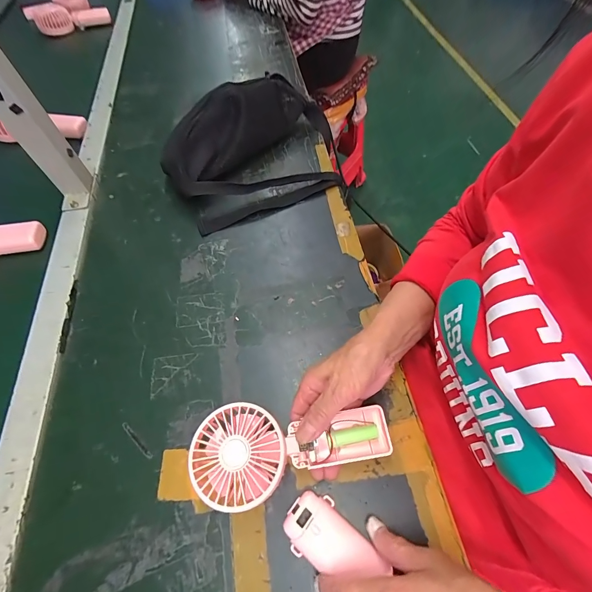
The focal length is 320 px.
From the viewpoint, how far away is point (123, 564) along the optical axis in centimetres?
28.4

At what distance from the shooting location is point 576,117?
189mm

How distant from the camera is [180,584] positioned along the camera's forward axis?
0.276 metres

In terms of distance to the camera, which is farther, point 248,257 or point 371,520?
point 248,257

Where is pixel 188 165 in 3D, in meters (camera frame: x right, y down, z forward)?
(-0.169, -0.206, 0.497)

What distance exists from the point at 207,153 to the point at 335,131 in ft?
2.421

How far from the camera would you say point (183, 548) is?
288 mm

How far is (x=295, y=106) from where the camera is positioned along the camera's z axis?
1.793 ft

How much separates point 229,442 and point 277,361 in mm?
107

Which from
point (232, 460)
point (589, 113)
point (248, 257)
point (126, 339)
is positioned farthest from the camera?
point (248, 257)

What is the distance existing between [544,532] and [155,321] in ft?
1.356

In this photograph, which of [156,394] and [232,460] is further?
[156,394]

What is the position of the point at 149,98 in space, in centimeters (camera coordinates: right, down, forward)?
(-31.0, -41.7, 66.7)

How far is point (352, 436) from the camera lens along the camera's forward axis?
0.303 metres

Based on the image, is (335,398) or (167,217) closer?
(335,398)

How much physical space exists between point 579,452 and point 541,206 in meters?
0.150

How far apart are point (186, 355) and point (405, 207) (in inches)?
50.12

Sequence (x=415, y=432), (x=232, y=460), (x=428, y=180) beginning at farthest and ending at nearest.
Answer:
(x=428, y=180)
(x=415, y=432)
(x=232, y=460)

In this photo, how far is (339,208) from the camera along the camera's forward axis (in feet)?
1.576

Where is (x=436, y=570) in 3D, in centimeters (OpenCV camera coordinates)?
(10.0, 19.6, 22.6)

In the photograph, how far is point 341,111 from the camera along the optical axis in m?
1.035

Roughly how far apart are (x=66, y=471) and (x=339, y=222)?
438mm

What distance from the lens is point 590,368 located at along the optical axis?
0.583 feet
